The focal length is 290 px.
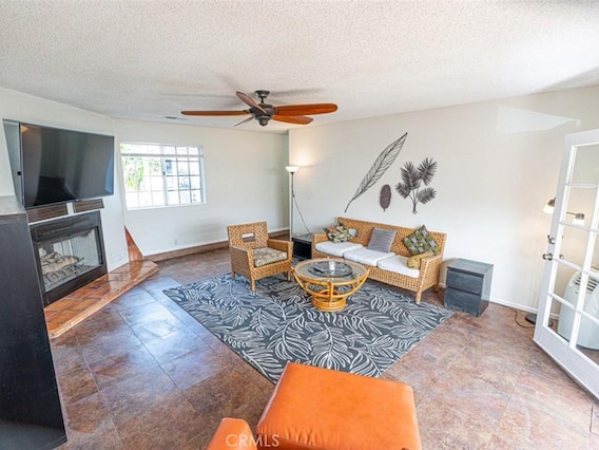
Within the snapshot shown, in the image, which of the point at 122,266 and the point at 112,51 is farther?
the point at 122,266

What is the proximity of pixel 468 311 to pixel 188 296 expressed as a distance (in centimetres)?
362

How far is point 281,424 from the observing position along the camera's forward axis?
142 cm

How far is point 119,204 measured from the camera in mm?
4948

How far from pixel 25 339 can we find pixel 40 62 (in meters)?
2.11

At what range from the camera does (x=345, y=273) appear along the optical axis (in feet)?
12.1

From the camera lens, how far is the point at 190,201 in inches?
241

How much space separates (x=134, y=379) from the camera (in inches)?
95.6

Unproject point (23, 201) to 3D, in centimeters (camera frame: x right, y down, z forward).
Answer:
(-292, -25, 312)

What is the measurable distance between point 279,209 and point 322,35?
5.83 m

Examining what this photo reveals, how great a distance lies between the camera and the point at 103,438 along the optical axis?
1.90 meters

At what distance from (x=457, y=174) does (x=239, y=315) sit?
136 inches

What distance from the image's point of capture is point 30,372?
1746 millimetres

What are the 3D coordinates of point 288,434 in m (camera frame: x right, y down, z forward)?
(-0.05, 0.99, 1.38)

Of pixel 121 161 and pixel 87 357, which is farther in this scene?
pixel 121 161

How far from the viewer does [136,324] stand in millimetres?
3299

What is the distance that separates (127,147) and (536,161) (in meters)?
6.16

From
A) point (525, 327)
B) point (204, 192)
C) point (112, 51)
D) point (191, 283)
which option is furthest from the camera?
point (204, 192)

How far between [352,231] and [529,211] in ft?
8.37

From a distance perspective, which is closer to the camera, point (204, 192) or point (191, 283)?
point (191, 283)

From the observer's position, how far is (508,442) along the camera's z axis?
6.04ft

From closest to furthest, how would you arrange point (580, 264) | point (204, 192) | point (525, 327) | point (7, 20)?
point (7, 20), point (580, 264), point (525, 327), point (204, 192)

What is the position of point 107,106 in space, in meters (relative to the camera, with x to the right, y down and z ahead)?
(-2.59, -1.60, 3.95)
